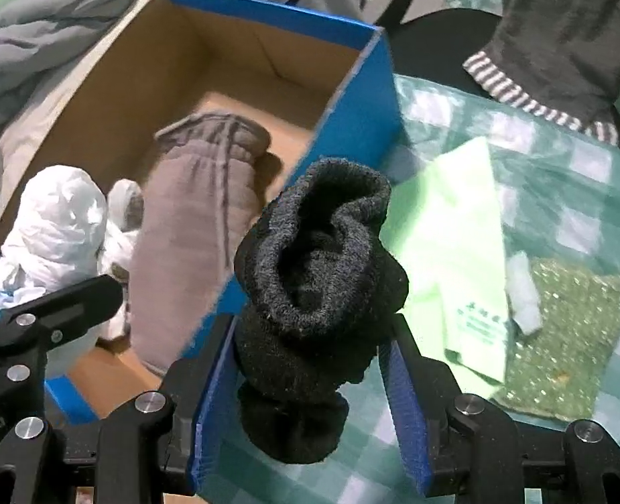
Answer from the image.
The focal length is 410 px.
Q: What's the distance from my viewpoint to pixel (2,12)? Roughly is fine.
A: 78 centimetres
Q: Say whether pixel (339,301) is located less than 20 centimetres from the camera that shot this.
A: yes
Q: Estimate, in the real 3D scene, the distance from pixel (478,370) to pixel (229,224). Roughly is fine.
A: 20 centimetres
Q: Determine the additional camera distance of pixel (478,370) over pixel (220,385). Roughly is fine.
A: 16 centimetres
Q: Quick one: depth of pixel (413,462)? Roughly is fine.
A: 7 centimetres
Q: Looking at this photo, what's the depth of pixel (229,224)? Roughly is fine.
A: 30 centimetres
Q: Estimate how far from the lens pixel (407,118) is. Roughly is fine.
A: 32 centimetres
